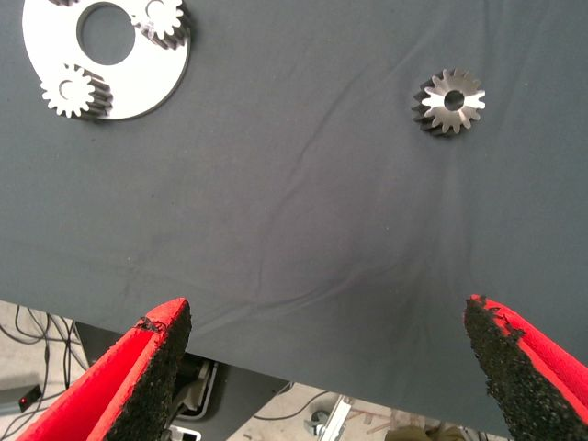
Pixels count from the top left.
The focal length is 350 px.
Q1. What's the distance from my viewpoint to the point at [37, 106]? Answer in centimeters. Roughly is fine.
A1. 30cm

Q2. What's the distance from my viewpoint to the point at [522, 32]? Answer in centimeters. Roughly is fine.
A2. 30cm

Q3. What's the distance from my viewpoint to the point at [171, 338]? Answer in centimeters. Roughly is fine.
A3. 8cm

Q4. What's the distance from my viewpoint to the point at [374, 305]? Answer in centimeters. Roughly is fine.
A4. 32cm

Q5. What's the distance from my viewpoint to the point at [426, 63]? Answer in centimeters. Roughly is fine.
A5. 30cm

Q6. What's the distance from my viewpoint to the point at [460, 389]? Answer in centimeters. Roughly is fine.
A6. 33cm

